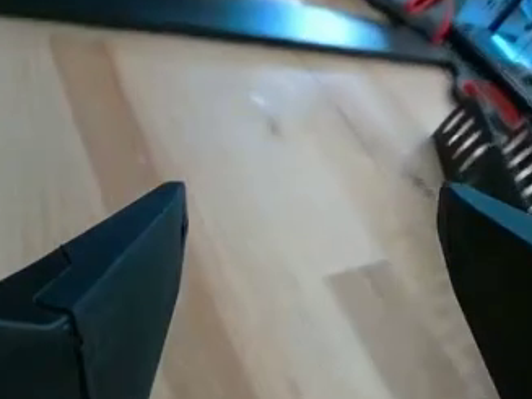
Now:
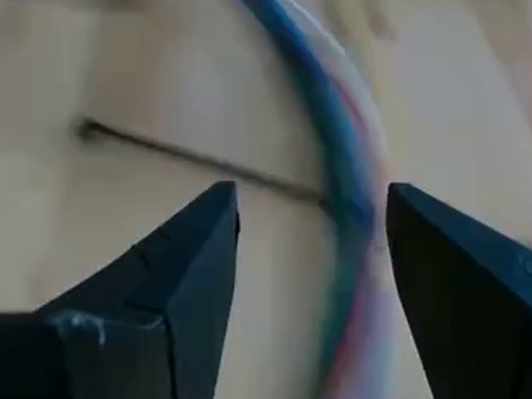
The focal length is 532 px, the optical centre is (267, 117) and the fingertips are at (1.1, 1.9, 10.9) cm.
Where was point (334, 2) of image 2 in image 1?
out of view
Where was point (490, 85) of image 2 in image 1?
[59, 124]
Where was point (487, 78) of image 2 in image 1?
[57, 118]
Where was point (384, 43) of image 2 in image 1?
out of view
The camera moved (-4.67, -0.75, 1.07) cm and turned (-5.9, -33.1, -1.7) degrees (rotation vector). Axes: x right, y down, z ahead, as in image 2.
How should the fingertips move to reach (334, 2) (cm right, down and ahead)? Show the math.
Match in image 1: out of view, so can't triangulate
Depth by eye ~ 25.2 cm
Right of the camera = (x - centre x) * depth / focal length = (334 - 267) * 25.2 / 532 = 3.2 cm
Down from the camera = (y - centre y) * depth / focal length = (2 - 117) * 25.2 / 532 = -5.4 cm
From the fingertips = (right, down, depth) - fingertips = (3.2, -5.4, 25.2) - (1.1, 1.9, 10.9) = (2.1, -7.3, 14.3) cm
If I closed now, would that point be between the fingertips? no
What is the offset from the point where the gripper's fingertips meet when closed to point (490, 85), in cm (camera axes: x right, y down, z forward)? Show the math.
Match in image 1: (59, 124)
Lens distortion: small
With the camera's turn undone = (59, 124) rotated by (5.9, 33.1, 1.7) degrees = (378, 67)
Disparity in x = 378 - 490 = -112 px
Pixels from centre = 378 - 267 = 111 px
Depth = (focal length * move right - pixels from centre * move ahead) / disparity = (532 * (-4.67) - 111 * 1.07) / (-112) = (-2484.44 - 118.77) / (-112) = -2603.21 / (-112) = 23.2 cm
Right of the camera = (x - centre x) * depth / focal length = (490 - 267) * 23.2 / 532 = 9.7 cm
Down from the camera = (y - centre y) * depth / focal length = (85 - 117) * 23.2 / 532 = -1.4 cm
From the fingertips = (right, down, depth) - fingertips = (9.7, -1.4, 23.2) - (1.1, 1.9, 10.9) = (8.6, -3.3, 12.3) cm
If I closed now, would that point be between the fingertips? no
